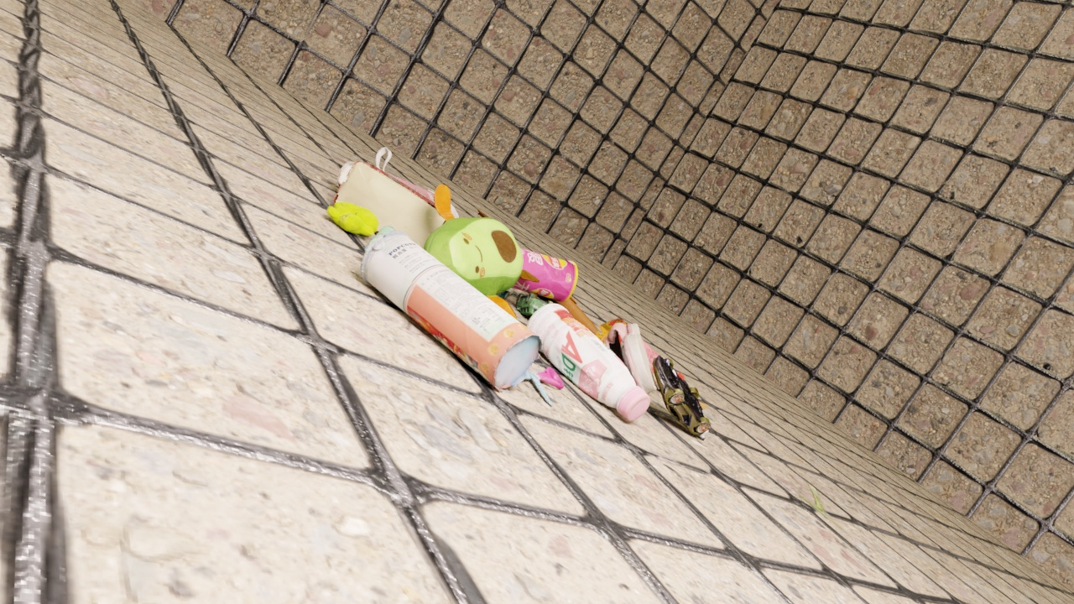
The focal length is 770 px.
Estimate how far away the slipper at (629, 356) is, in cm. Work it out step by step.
Edge pixels: (610, 327), (657, 389)
True size parallel to the image plane ≈ 11.2 cm
Apparent size = sqrt((657 - 610)^2 + (389 - 327)^2) = 78 px
Distance = focal length * true size / apparent size = 770 * 11.2 / 78 = 110.6 cm
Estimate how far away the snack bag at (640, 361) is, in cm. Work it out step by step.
Edge pixels: (599, 326), (665, 405)
True size parallel to the image plane ≈ 17.8 cm
Apparent size = sqrt((665 - 599)^2 + (405 - 326)^2) = 103 px
Distance = focal length * true size / apparent size = 770 * 17.8 / 103 = 133.1 cm
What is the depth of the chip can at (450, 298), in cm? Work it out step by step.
Edge pixels: (369, 241), (528, 372)
True size parallel to the image plane ≈ 21.9 cm
Apparent size = sqrt((528 - 369)^2 + (372 - 241)^2) = 206 px
Distance = focal length * true size / apparent size = 770 * 21.9 / 206 = 81.9 cm
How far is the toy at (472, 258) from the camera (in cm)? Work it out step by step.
Edge pixels: (434, 205), (535, 281)
True size parallel to the image plane ≈ 18.2 cm
Apparent size = sqrt((535 - 434)^2 + (281 - 205)^2) = 126 px
Distance = focal length * true size / apparent size = 770 * 18.2 / 126 = 111.2 cm
